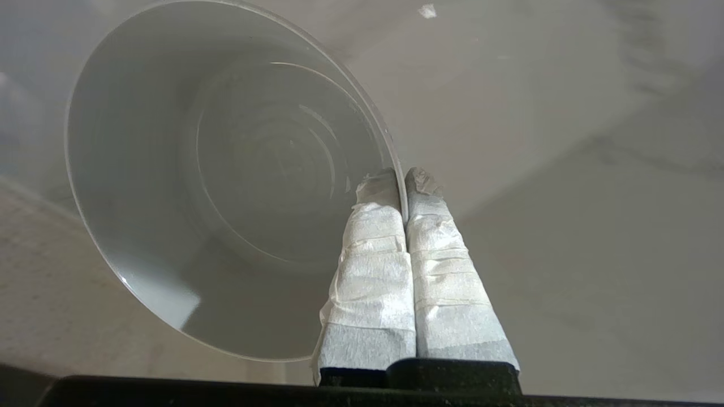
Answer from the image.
Let me check the distance from the surface at 156,186 to the surface at 194,216. Answer: 1.0 inches.
Would the surface at 194,216 be more than 17 inches from the camera in this shot? Reply YES or NO. Answer: NO.
Depth of the surface at 262,223 minus depth of the surface at 144,142? Answer: 1.2 inches.
From the camera, how far is the surface at 167,227? Answer: 7.5 inches.
Estimate the camera's range to the surface at 156,186. Answer: 7.4 inches.
Please verify whether the lens is less than 10 inches from the surface at 257,285. Reply YES or NO. Answer: YES.
